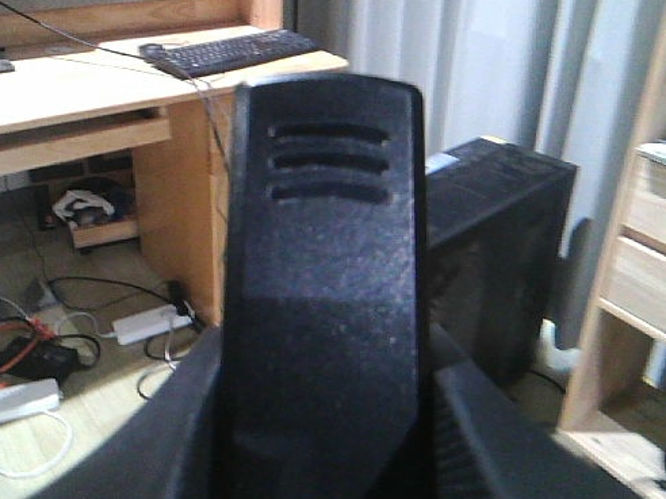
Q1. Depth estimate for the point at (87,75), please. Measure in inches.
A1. Somewhere near 55.9 in.

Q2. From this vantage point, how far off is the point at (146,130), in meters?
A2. Somewhere near 1.358 m.

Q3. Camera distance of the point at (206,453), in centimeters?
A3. Around 8.9 cm.

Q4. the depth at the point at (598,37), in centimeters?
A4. 147.8 cm.

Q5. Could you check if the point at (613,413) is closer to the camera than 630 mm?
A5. no

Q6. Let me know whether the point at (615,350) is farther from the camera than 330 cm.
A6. no

